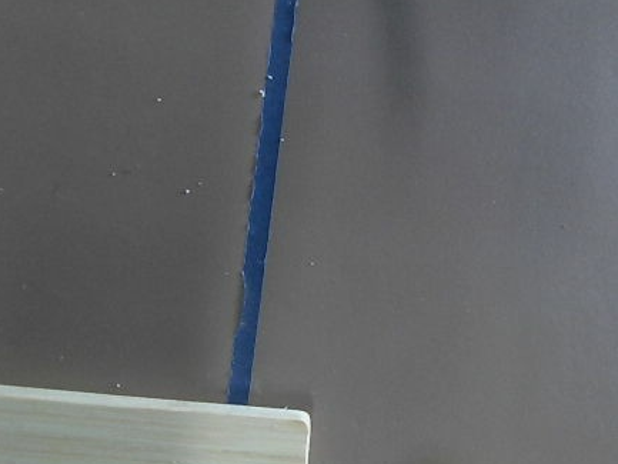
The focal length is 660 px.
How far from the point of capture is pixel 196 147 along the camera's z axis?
31.2 centimetres

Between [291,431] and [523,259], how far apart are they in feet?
0.445

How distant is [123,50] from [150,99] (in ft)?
0.081

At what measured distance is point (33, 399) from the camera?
30.2 centimetres

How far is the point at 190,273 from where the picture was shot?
0.312 metres

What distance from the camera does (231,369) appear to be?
0.312 meters

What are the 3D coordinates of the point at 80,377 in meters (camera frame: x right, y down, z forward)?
(-0.106, 0.068, 0.314)

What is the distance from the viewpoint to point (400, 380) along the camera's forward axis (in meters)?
0.310

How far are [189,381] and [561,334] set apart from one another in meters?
0.179

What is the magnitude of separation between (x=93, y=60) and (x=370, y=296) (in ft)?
0.546

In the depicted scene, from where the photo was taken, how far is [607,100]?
30.6 cm

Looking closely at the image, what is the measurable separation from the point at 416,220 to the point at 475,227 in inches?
1.13

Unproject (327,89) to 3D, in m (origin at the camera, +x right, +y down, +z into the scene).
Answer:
(0.009, -0.066, 0.310)

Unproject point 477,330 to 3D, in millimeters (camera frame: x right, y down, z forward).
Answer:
(80, 47, 309)

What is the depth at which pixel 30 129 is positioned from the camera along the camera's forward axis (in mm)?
314

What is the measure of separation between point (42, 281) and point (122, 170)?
0.208 ft

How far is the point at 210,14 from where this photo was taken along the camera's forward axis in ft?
1.021

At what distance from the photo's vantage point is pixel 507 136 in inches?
12.10
